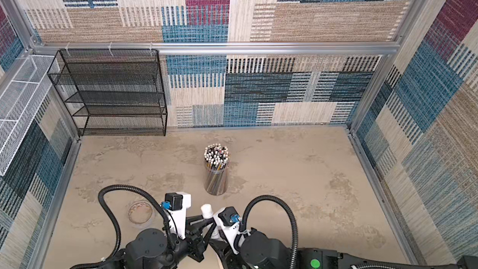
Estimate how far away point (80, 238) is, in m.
0.949
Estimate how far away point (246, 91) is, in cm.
112.8
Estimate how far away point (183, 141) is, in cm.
119.8
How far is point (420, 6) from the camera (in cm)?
84.5
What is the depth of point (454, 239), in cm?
77.2
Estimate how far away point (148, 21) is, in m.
0.902
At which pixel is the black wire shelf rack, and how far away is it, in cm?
(105, 92), 111.5 cm
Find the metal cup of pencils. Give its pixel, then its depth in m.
(216, 156), 0.890 m
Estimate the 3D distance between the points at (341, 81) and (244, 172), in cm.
50.1
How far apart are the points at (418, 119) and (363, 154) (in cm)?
31.7
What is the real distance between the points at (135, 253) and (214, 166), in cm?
45.2
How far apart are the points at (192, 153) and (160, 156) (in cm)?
12.7
